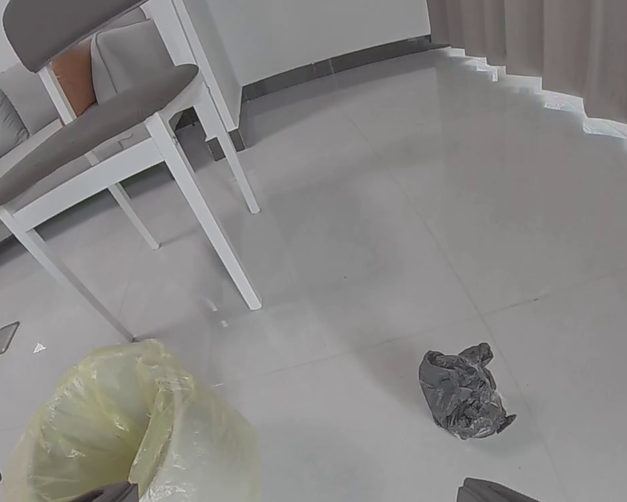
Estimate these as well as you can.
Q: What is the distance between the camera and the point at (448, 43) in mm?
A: The estimated depth of the point at (448, 43) from the camera is 1775 millimeters.
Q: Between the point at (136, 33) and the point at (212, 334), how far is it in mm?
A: The vector from the point at (212, 334) to the point at (136, 33) has a length of 1227 millimeters.
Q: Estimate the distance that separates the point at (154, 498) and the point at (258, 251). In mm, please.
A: The actual distance between the point at (154, 498) and the point at (258, 251) is close to 662 millimeters.
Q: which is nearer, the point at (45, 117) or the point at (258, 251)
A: Looking at the point at (45, 117) and the point at (258, 251), what sits nearer the lens is the point at (258, 251).
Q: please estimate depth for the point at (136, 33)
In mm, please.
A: The depth of the point at (136, 33) is 1165 millimeters.
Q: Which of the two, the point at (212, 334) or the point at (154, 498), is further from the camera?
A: Between the point at (212, 334) and the point at (154, 498), the object deeper in the scene is the point at (212, 334).
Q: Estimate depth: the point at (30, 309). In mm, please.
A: From where the picture was taken, the point at (30, 309) is about 1010 millimeters away.
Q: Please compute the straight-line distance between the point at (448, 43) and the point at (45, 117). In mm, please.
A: The distance separating the point at (448, 43) and the point at (45, 117) is roughly 2170 millimeters.
